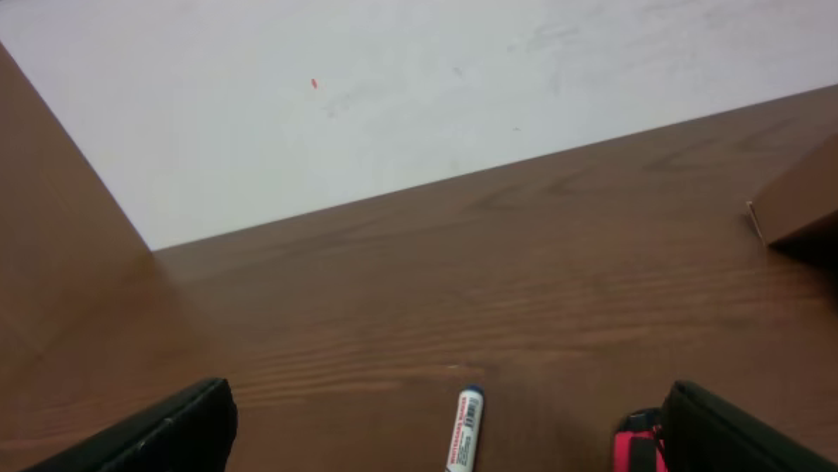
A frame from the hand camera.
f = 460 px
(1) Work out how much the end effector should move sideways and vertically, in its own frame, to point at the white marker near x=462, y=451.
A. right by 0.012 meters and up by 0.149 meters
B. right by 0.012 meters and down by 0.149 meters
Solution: B. right by 0.012 meters and down by 0.149 meters
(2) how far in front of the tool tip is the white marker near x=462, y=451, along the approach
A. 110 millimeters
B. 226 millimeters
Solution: A. 110 millimeters
